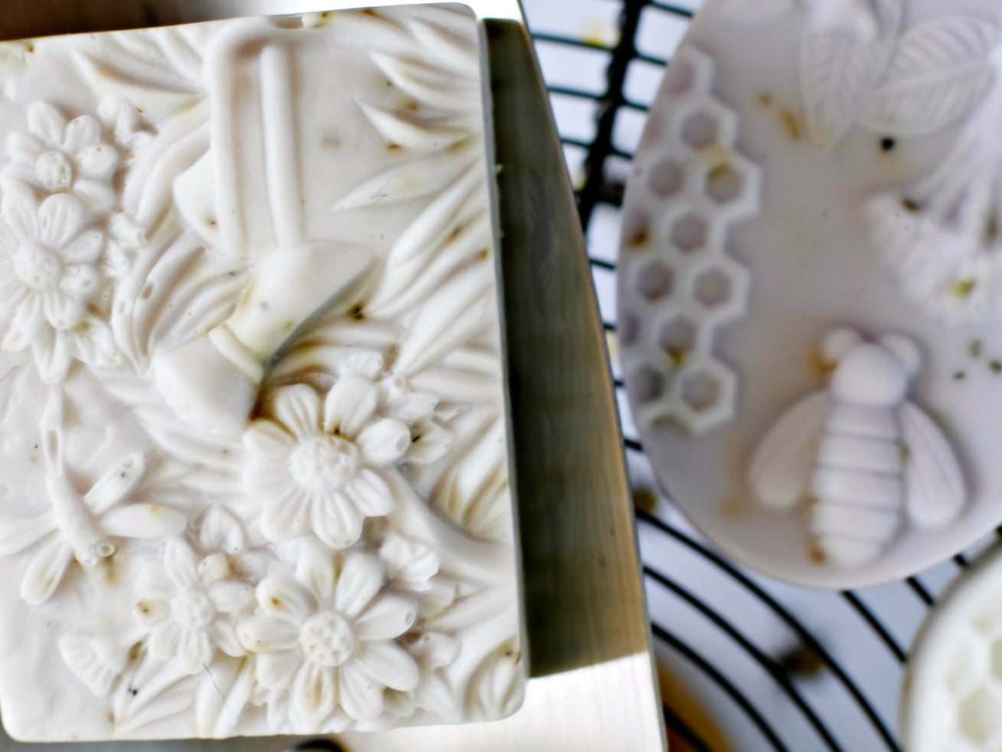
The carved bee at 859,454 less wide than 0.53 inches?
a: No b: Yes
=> a
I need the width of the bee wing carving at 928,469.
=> 0.3 inches
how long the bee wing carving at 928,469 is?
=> 0.6 inches
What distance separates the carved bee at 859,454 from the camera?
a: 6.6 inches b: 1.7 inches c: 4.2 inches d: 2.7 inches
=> a
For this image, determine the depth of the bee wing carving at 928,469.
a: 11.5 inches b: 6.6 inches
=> b
